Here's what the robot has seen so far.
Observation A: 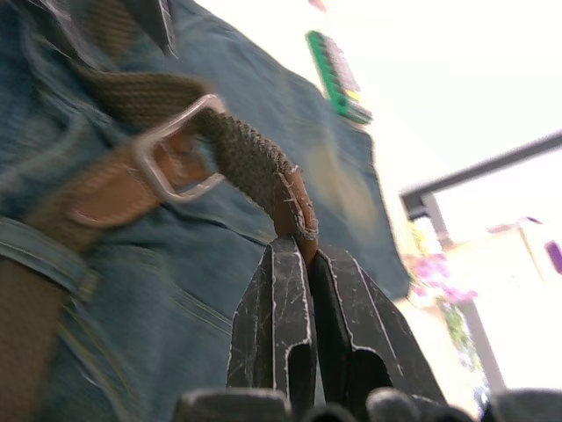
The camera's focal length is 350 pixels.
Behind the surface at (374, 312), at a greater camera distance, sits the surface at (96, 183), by 0.081 metres.
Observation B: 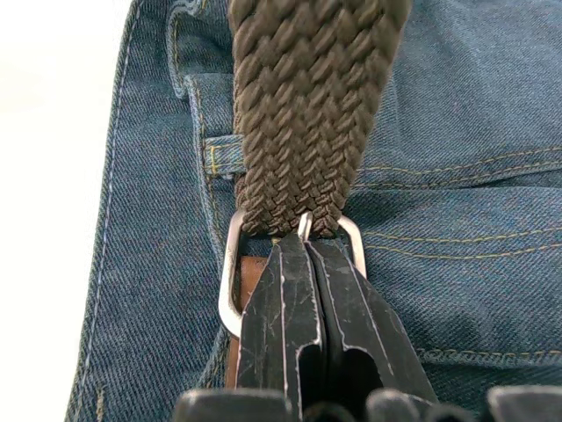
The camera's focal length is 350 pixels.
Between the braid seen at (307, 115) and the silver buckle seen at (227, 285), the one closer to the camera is the braid.
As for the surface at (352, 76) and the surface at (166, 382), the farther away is the surface at (166, 382).
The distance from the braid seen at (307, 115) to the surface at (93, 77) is 0.126 metres.
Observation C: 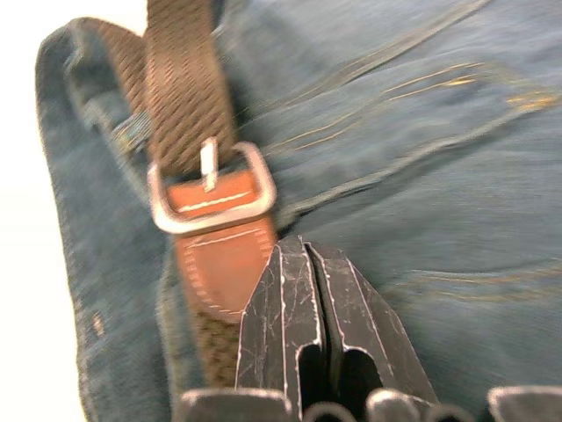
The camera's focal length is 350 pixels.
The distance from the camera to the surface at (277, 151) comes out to 0.146 metres.
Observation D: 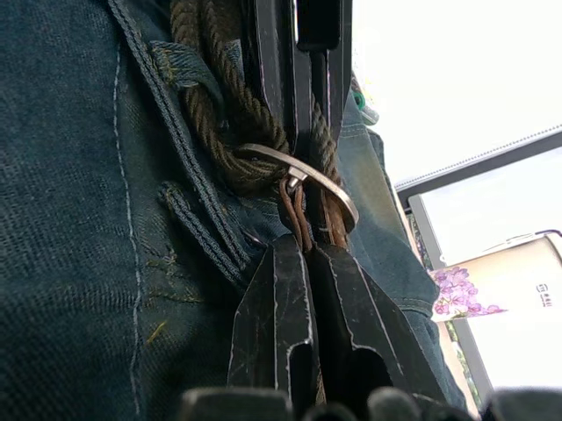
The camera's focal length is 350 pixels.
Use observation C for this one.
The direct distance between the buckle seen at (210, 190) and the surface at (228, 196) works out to 0.007 metres.
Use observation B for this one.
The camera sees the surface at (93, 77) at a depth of 0.151 metres.
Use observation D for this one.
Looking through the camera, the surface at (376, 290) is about 0.073 metres away.
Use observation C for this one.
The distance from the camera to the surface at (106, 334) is 0.113 metres.
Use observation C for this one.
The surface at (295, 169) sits 0.137 metres from the camera.
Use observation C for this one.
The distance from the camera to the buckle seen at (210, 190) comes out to 0.124 metres.
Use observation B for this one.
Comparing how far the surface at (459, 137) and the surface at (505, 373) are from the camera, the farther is the surface at (459, 137).
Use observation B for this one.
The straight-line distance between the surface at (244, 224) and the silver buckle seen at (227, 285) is 0.018 metres.
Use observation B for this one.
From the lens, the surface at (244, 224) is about 0.102 metres away.
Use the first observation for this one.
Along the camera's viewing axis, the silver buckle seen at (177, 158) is 0.158 metres out.
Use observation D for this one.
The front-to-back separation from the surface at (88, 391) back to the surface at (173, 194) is 0.029 metres.
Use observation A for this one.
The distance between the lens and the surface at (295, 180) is 0.098 metres.
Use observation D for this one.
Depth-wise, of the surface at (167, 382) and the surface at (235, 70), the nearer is the surface at (167, 382).
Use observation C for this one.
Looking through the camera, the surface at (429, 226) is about 0.117 metres away.
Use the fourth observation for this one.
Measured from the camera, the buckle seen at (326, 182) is 0.094 metres away.
